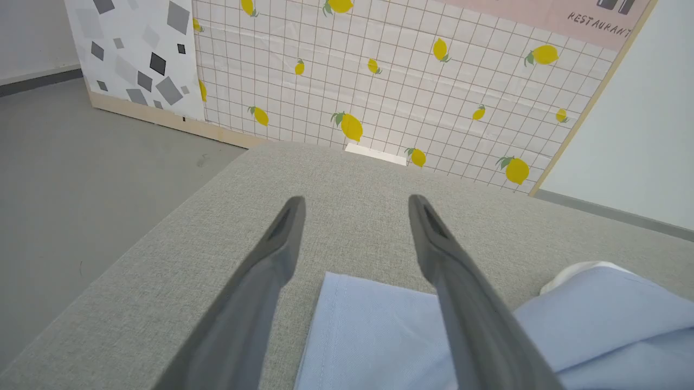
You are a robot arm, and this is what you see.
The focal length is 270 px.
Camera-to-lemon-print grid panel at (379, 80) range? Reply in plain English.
That's 79.4 centimetres.

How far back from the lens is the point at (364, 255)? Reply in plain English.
Close to 25.6 centimetres.

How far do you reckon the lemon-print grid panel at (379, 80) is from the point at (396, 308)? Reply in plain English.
It's about 71.3 centimetres.

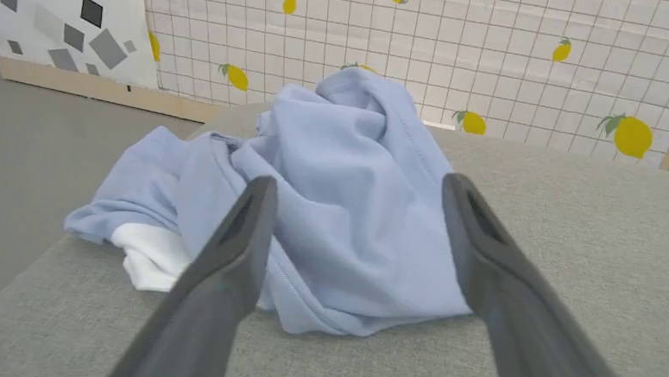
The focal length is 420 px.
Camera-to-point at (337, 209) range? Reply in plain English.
That's 23.2 centimetres.

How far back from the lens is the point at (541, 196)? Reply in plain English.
Close to 35.6 centimetres.

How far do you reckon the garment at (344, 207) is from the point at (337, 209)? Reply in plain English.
It's about 0.5 centimetres.

